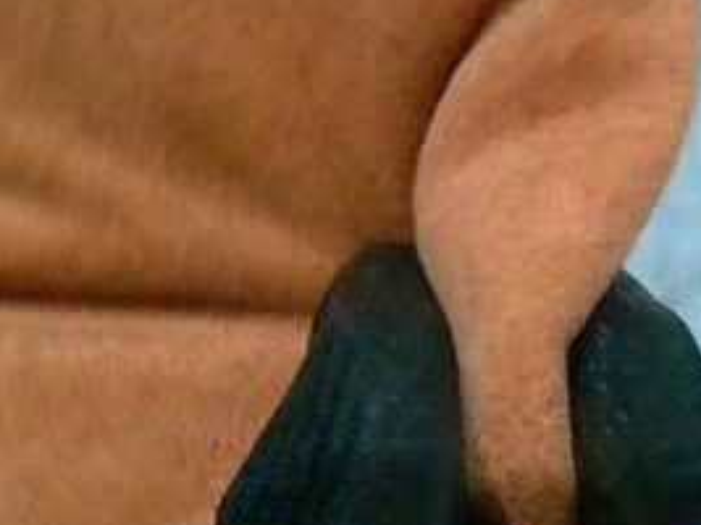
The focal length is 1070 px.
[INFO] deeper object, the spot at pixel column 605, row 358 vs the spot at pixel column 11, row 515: The spot at pixel column 11, row 515.
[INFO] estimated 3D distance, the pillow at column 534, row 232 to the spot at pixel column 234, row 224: 34 millimetres.
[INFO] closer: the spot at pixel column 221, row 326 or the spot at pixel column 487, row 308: The spot at pixel column 487, row 308.
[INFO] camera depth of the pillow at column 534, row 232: 73 millimetres.
